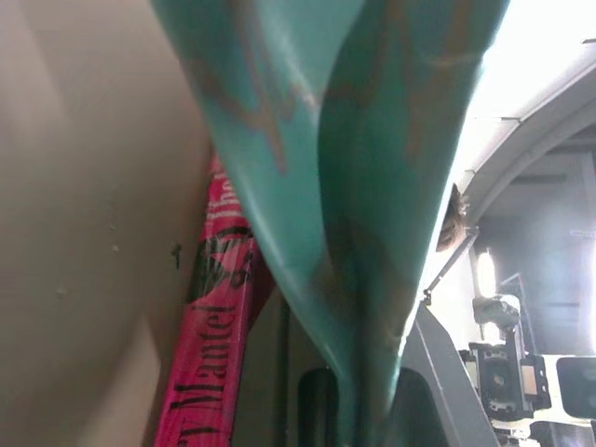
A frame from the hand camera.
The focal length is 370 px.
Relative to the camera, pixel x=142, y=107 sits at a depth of 9.6 centimeters.
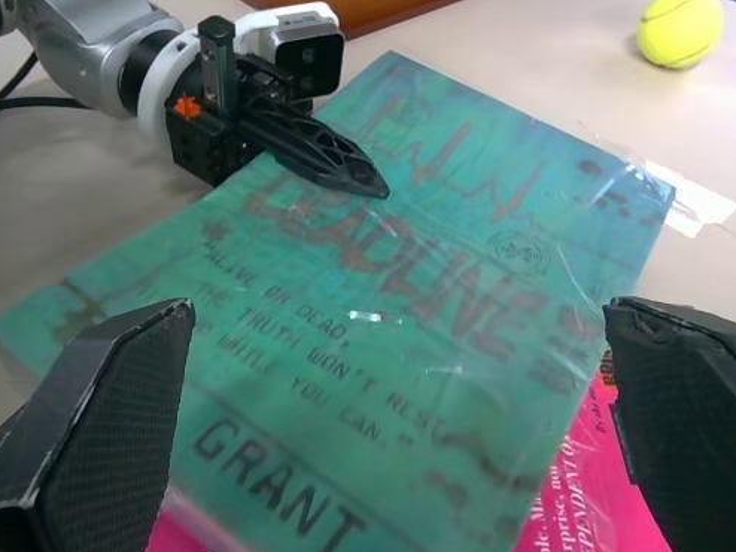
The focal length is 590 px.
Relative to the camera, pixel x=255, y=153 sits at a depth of 26.3 centimeters.
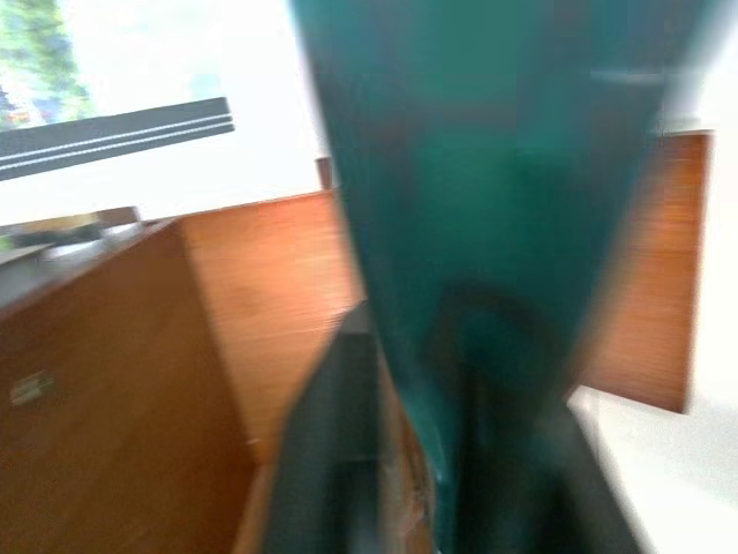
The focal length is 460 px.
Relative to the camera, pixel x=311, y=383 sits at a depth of 7.1 centimeters.
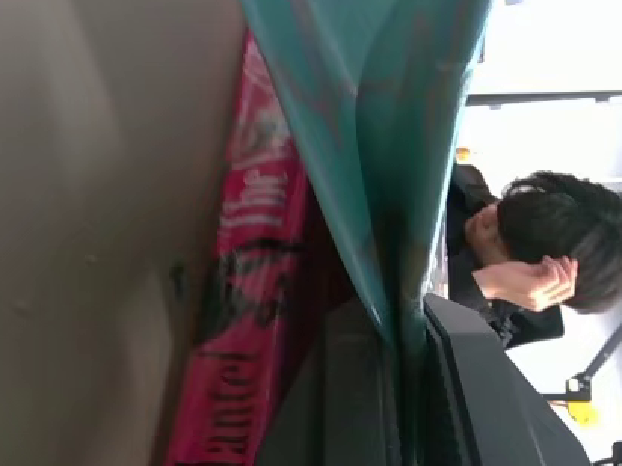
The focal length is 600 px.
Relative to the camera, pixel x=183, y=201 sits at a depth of 12.3 centimeters.
